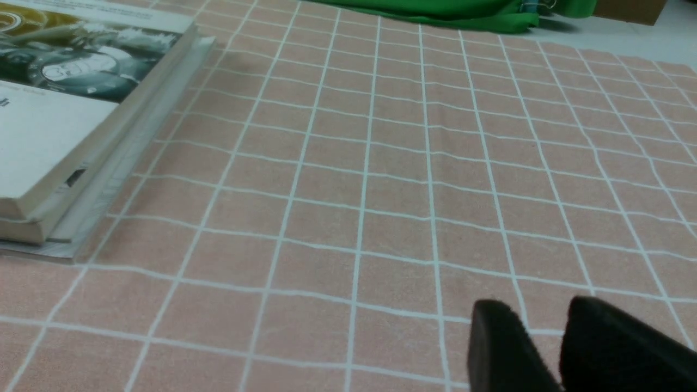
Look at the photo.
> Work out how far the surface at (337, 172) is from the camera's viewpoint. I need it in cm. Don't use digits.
Thirty-seven centimetres.
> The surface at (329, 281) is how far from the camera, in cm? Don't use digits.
Twenty-nine centimetres.
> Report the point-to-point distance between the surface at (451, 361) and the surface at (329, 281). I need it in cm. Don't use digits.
Eight centimetres.
